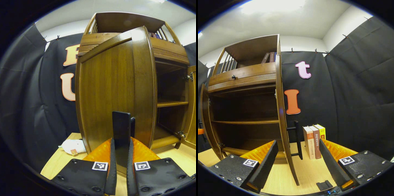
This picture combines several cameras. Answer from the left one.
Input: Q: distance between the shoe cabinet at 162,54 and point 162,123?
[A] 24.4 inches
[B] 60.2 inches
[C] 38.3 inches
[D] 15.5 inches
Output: [A] 24.4 inches
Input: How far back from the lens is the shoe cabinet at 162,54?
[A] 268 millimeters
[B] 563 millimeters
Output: [A] 268 millimeters
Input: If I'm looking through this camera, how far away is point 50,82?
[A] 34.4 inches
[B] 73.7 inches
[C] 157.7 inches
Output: [A] 34.4 inches
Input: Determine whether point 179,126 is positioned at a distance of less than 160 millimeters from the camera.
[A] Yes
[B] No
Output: [B] No
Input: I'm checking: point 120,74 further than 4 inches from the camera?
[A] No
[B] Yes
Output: [B] Yes
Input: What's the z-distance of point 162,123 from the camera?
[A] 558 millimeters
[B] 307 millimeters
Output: [A] 558 millimeters
